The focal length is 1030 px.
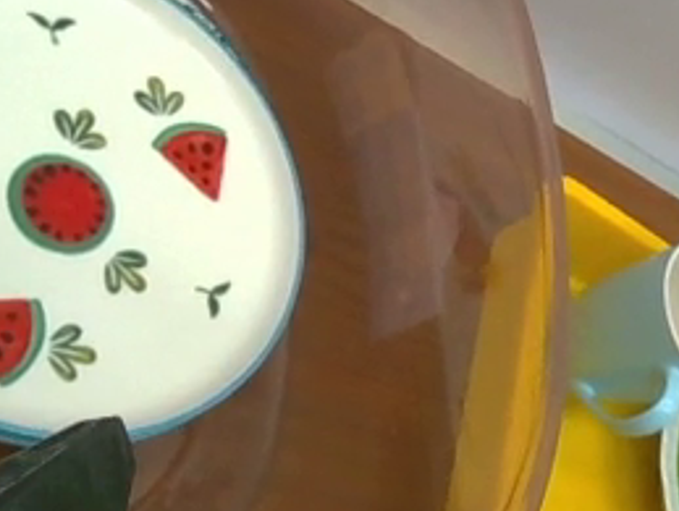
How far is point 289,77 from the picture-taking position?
0.550 meters

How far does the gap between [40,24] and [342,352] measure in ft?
0.676

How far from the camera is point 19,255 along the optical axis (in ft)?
1.299

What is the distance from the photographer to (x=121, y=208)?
0.429 meters

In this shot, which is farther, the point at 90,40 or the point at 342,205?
the point at 342,205

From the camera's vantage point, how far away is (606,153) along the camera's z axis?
0.701 meters

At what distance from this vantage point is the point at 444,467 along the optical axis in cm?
53.3

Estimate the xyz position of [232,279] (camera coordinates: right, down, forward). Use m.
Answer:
(-0.044, 0.010, 0.446)

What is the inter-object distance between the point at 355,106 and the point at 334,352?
122 mm

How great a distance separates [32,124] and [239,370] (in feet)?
0.414

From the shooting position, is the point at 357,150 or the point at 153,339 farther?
the point at 357,150

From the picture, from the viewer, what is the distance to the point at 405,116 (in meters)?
0.470

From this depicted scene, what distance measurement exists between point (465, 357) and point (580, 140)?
31.9 cm

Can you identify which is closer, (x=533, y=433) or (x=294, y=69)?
(x=533, y=433)

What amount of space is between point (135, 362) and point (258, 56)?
202mm

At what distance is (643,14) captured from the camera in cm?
62.0

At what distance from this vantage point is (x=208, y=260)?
443mm

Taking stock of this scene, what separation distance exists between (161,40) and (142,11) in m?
0.014

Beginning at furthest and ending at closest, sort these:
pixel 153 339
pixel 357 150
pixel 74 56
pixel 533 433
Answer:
pixel 357 150, pixel 74 56, pixel 153 339, pixel 533 433

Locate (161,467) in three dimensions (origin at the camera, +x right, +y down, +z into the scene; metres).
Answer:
(-0.075, 0.091, 0.449)

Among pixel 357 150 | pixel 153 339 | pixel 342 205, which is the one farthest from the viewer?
pixel 342 205

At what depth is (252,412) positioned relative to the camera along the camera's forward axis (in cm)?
48.0

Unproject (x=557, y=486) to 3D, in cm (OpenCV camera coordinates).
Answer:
(12.4, 13.1, 56.9)
